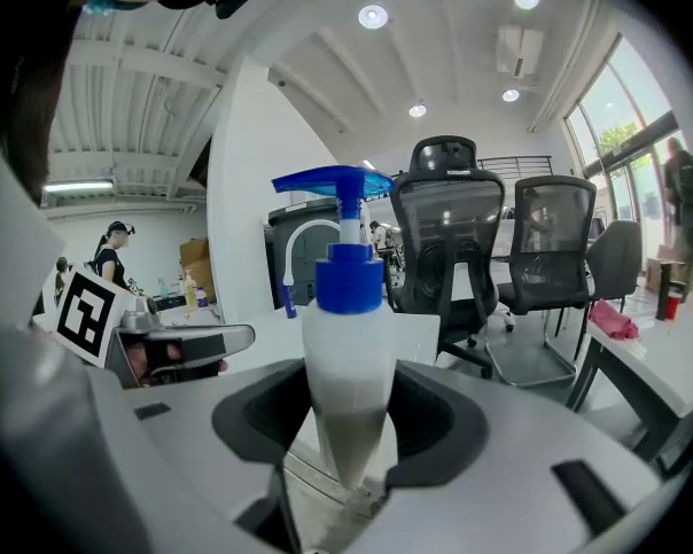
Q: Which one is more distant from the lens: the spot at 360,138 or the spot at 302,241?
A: spot at 360,138
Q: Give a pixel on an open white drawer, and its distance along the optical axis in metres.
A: no open white drawer in this image
